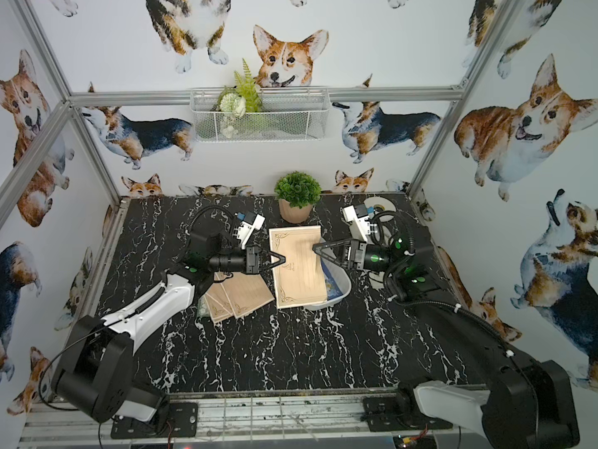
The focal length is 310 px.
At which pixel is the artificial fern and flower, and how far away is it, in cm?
(233, 103), 83.7 cm
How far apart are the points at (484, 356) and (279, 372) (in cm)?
49.5
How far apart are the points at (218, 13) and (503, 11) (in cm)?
72.0
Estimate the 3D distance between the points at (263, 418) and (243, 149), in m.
0.83
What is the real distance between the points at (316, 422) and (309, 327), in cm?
23.4
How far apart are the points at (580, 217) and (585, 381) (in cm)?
33.5
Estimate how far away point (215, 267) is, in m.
0.69
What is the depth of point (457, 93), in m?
0.94
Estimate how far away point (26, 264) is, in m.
0.76
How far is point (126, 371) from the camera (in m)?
0.45
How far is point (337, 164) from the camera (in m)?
1.16
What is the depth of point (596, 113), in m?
0.61
